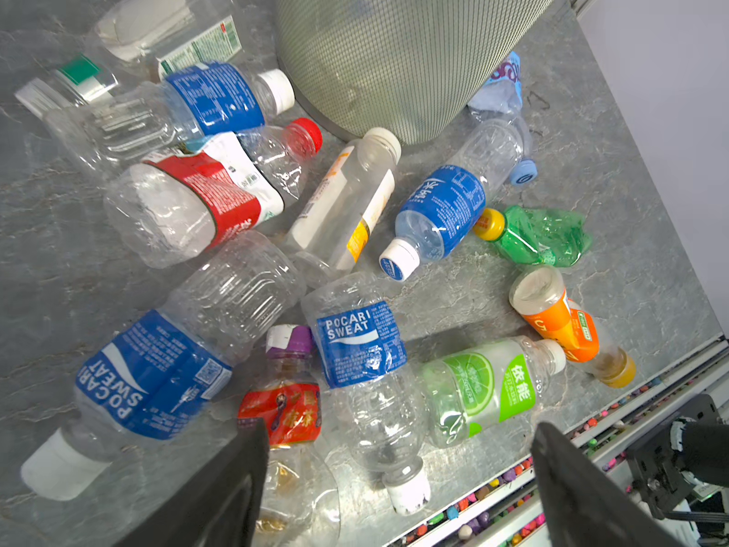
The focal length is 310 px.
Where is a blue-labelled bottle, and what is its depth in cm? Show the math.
Position in the image: (439, 213)
Edge pixels: (426, 178), (474, 222)
Apparent size = √((474 − 426)² + (222 − 178)²) = 65 px
Actual size ≈ 5.9 cm
Distance from the camera = focal length × actual size ÷ apparent size = 310 × 5.9 ÷ 65 = 28.1 cm
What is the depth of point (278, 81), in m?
0.263
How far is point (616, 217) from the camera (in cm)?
48.5
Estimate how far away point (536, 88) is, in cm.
50.1
